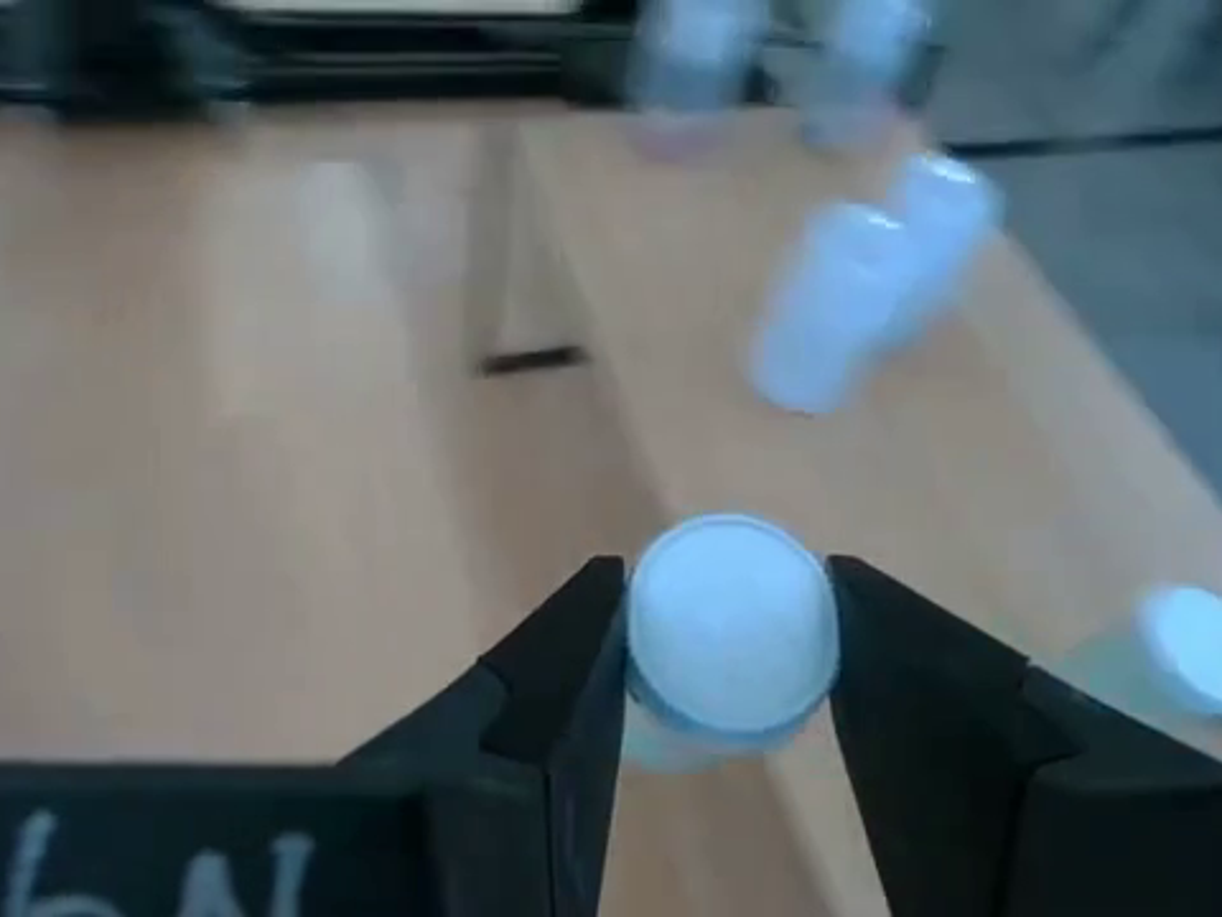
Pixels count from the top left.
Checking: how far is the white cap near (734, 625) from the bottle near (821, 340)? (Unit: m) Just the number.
0.16

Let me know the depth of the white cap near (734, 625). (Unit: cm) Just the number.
10

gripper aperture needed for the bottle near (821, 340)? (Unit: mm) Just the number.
34

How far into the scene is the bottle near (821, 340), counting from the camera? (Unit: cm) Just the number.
25

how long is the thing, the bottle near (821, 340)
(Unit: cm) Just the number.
7

